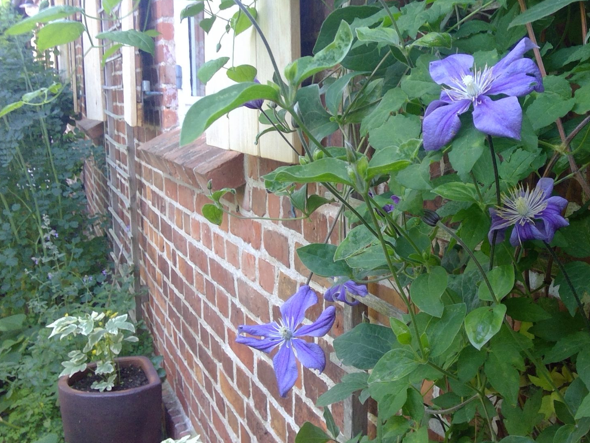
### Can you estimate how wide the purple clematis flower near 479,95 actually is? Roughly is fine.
About 0.1 m.

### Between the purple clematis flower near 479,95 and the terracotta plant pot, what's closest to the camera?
Pretty sure it's the purple clematis flower.

